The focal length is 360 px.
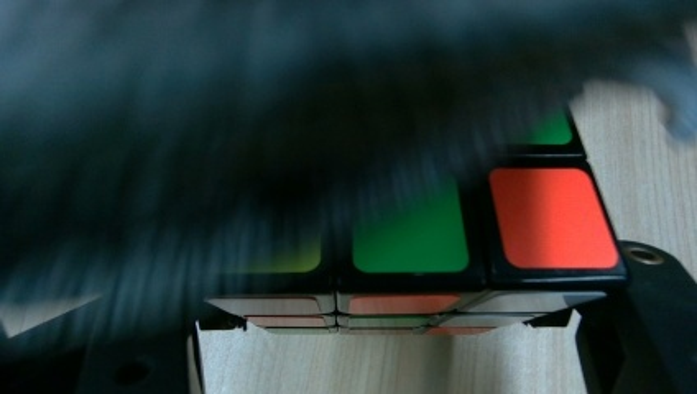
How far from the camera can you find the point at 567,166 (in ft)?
0.232

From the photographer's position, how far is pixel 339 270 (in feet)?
0.204

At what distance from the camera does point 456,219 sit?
0.213 ft

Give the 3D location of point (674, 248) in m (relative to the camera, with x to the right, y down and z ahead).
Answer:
(0.116, 0.018, 0.126)

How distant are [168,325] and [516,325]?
0.365ft

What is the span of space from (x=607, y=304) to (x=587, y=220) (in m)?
0.017

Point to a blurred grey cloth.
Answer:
(247, 123)

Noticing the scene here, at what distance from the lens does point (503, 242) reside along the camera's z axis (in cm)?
6.3

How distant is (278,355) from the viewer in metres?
0.130

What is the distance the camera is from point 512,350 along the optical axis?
12.1 cm

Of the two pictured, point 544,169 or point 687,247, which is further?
point 687,247

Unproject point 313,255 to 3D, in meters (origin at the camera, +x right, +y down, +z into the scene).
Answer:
(-0.006, 0.010, 0.062)

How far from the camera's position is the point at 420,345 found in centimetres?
12.5

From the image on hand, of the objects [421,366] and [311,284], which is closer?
[311,284]

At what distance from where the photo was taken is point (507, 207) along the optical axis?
0.066 m

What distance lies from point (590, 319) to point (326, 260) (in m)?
0.055

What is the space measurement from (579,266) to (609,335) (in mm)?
20

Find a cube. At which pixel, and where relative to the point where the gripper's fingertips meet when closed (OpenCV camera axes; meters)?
(493, 222), offset (0.016, 0.003, -0.047)
